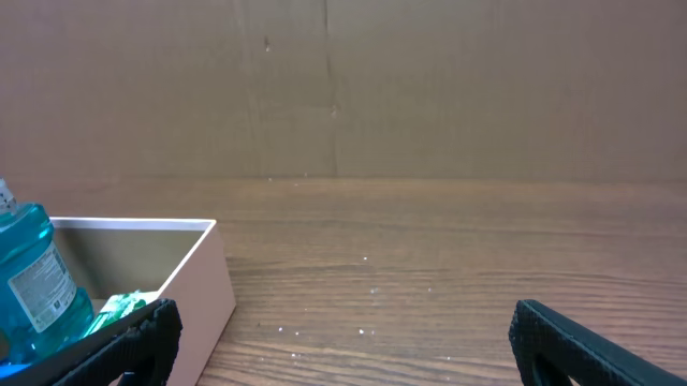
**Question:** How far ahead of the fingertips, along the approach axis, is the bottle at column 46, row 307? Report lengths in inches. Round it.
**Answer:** 6

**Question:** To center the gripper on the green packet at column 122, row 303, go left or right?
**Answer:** left

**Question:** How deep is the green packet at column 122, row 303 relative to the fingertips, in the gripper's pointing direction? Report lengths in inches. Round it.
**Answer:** 7

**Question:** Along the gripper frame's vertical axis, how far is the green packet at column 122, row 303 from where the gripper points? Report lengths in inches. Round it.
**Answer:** 6 down

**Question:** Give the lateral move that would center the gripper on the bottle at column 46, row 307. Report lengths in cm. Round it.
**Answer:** 24 left

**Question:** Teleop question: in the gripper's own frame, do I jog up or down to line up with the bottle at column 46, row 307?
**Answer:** down

